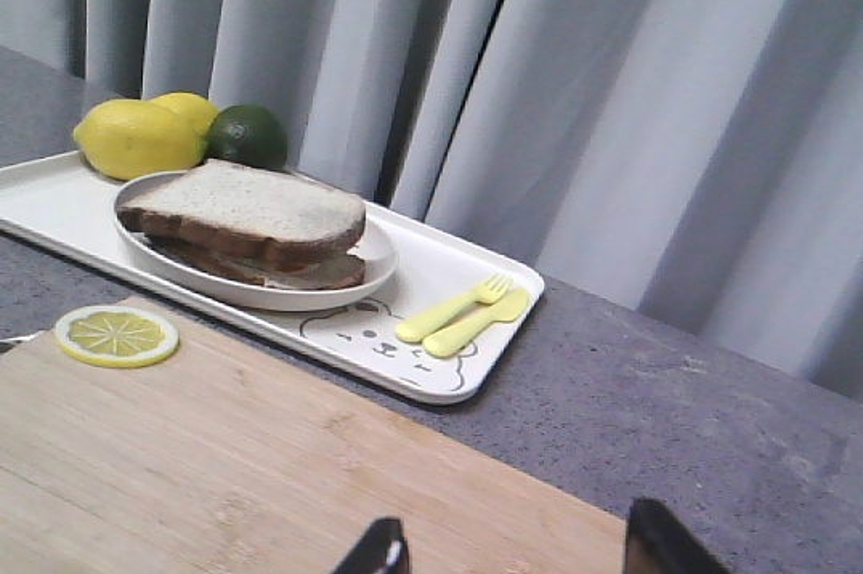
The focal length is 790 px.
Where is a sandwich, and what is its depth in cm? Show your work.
Position in the image: (236, 222)
Endpoints: (127, 201), (354, 245)
Apparent size = sqrt((354 - 127)**2 + (245 - 201)**2) = 231 px
Actual size ~ 14.6 cm
Distance from the camera = focal length * actual size / apparent size = 790 * 14.6 / 231 = 49.9 cm
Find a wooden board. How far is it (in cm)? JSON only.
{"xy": [183, 494], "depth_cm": 34.3}
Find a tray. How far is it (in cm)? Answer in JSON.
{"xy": [350, 339], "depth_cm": 52.7}
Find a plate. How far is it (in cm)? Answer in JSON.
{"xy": [376, 249], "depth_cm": 63.4}
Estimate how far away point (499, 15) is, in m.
0.68
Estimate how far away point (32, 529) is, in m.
0.30
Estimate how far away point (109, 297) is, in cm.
48.5
